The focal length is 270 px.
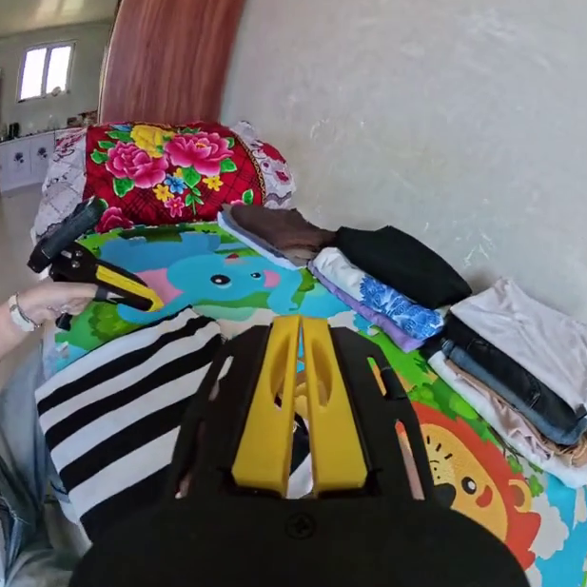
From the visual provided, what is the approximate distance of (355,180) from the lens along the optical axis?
1.31 meters

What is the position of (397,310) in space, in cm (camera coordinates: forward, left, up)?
(72.8, -29.5, -4.4)

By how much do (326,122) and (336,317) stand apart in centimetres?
115.4

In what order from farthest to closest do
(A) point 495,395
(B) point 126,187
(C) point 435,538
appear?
(B) point 126,187
(A) point 495,395
(C) point 435,538

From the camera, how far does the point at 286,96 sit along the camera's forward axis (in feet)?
4.91

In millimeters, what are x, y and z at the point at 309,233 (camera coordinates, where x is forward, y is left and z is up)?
(1142, -68, 259)

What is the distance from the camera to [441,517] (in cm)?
3.9

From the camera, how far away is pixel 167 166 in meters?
1.17

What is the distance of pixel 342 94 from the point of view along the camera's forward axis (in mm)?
1225

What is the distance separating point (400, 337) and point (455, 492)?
1.487ft

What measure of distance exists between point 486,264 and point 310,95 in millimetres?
1325

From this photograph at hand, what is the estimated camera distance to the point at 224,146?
1.35 m

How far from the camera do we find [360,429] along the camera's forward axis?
0.07 metres

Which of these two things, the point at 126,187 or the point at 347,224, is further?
the point at 347,224

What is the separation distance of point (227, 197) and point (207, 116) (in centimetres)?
124.9

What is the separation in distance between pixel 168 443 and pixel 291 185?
4.911 feet

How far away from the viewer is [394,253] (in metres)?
0.89

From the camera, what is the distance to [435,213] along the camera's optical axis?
105.2cm

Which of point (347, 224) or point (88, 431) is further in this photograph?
point (347, 224)

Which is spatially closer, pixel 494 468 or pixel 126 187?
pixel 494 468

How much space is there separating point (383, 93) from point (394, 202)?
1.810ft

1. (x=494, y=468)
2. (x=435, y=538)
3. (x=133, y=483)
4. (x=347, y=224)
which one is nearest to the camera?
(x=435, y=538)

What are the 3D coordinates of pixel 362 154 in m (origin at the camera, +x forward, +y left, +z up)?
(1.239, -0.342, 0.704)
